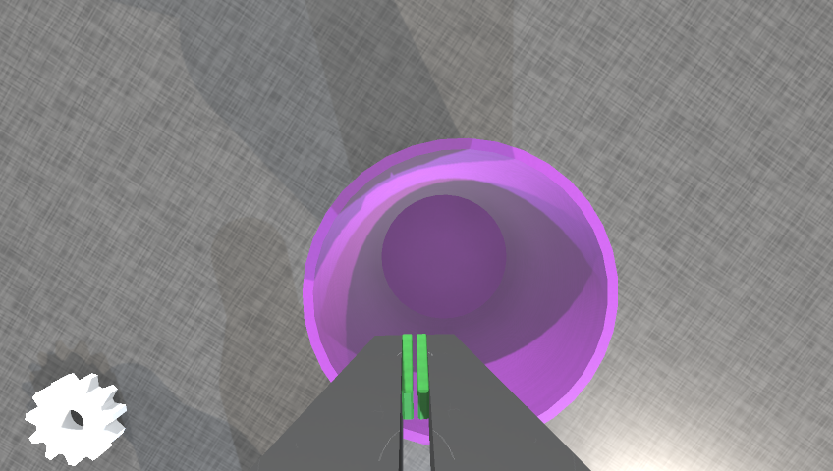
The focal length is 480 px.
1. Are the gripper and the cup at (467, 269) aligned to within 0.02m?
No.
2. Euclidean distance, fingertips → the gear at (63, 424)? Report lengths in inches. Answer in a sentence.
Right now, the gear at (63, 424) is 8.0in from the gripper tips.
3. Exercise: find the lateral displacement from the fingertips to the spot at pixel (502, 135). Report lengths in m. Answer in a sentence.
To line the gripper up with the spot at pixel (502, 135), it needs to move 0.042m right.
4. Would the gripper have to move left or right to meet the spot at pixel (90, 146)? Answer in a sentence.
To center on the spot at pixel (90, 146), the arm must translate left.
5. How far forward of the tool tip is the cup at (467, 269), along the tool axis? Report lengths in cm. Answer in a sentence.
The cup at (467, 269) lies ahead of the gripper tips, along the gripper axis, by 9.0cm.
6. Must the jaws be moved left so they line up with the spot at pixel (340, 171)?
Yes.
